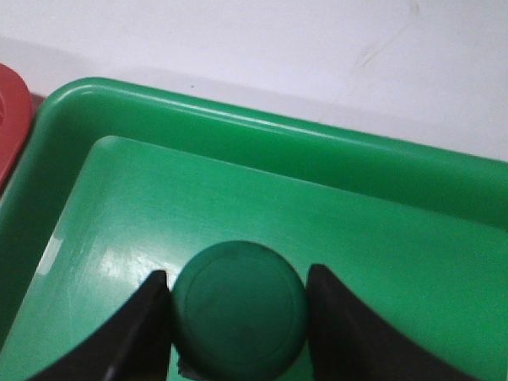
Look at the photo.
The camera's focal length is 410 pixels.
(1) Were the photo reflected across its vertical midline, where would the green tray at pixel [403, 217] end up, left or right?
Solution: Left
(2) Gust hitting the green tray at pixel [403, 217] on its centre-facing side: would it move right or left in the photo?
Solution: Right
